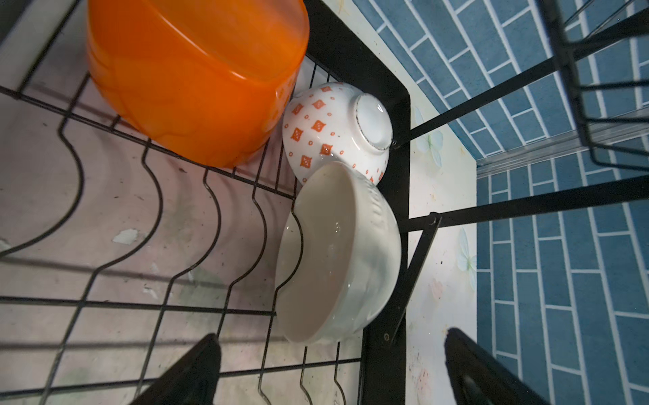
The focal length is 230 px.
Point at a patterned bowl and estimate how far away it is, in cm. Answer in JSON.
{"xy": [336, 124], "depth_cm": 18.3}
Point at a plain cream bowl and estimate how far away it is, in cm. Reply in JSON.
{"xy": [336, 293], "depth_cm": 11.3}
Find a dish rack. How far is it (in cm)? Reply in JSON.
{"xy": [343, 61], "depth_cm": 24.5}
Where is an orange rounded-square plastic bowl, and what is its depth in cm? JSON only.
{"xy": [194, 66], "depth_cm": 10.1}
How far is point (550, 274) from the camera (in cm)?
43.9
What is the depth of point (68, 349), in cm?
12.6
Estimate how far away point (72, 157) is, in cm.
12.7
